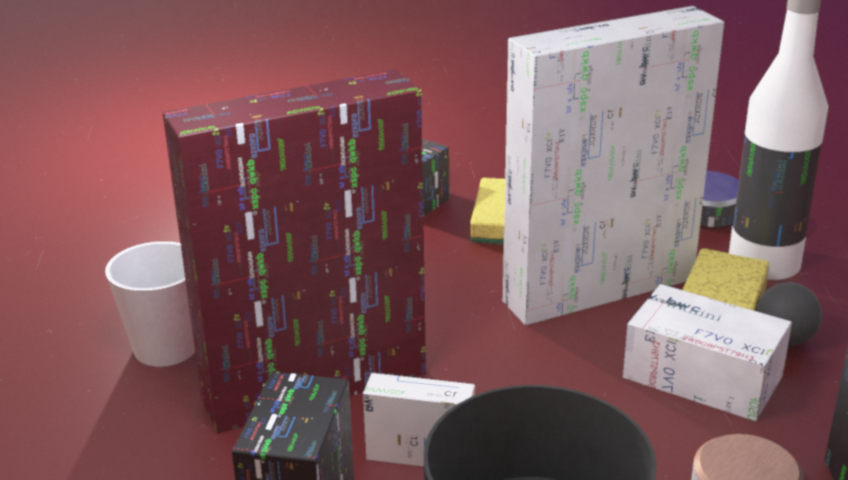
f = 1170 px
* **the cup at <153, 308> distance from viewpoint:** 107.5 centimeters.
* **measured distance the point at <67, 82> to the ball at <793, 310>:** 113.1 centimeters.
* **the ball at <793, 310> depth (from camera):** 109.7 centimeters.
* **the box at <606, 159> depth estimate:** 111.5 centimeters.
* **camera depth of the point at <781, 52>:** 114.9 centimeters.
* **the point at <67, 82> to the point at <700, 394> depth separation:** 69.0 centimeters.
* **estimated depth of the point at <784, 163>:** 117.1 centimeters.
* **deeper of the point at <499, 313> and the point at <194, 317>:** The point at <499, 313>.
